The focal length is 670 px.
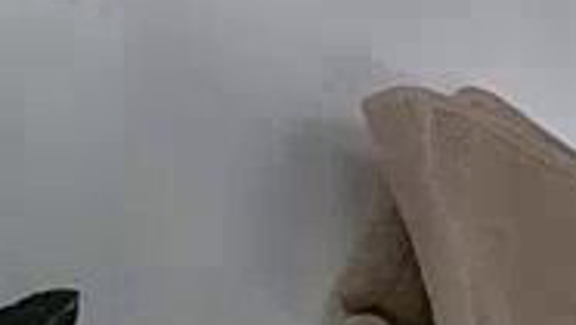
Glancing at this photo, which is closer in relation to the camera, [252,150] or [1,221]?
[1,221]

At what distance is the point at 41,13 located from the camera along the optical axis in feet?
0.872

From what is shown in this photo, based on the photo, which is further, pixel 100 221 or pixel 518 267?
pixel 518 267

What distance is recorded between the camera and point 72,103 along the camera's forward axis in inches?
10.35

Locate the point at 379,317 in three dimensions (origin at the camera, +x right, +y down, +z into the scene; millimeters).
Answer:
(39, 65, 282)

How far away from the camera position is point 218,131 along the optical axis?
0.284 meters

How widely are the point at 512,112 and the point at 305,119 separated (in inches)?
4.29

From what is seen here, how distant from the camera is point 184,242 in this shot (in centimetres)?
26.8

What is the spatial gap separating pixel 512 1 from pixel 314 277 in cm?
20.3

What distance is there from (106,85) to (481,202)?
6.68 inches

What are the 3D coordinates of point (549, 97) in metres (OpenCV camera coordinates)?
(0.148, -0.037, 0.368)

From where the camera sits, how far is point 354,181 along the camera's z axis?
30.5 cm

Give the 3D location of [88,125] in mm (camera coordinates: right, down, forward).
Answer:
(-76, -15, 264)

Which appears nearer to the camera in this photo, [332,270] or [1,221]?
[1,221]

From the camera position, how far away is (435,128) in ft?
0.938

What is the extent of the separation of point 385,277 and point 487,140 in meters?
0.079

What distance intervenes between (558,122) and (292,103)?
16.4 centimetres

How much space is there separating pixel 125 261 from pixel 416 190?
0.116 metres

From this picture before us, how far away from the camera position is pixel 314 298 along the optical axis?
0.934 ft

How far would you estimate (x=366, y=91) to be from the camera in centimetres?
31.9

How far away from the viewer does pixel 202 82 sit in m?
0.287
